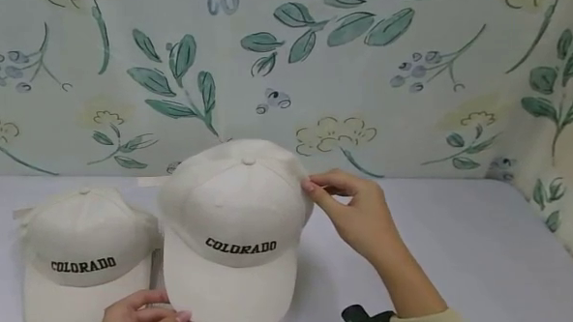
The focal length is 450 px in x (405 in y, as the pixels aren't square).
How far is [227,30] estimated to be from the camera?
2.031 ft

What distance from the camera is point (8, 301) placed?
1.911 ft

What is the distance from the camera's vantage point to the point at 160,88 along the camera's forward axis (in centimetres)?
66.4

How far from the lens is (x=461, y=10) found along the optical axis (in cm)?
66.5

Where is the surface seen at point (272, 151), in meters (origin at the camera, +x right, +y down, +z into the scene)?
(-0.018, -0.013, 0.552)

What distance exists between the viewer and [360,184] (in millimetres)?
550

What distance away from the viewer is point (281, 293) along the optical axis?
566 millimetres

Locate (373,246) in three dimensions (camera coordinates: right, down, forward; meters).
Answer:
(0.089, 0.101, 0.517)

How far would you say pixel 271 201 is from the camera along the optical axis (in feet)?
1.707

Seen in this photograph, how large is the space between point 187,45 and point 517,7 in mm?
440

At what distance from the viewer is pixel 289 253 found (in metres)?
0.575

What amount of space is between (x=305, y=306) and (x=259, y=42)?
16.39 inches

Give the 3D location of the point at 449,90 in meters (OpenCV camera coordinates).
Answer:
(0.244, -0.122, 0.767)

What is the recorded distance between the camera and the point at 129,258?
57.2cm
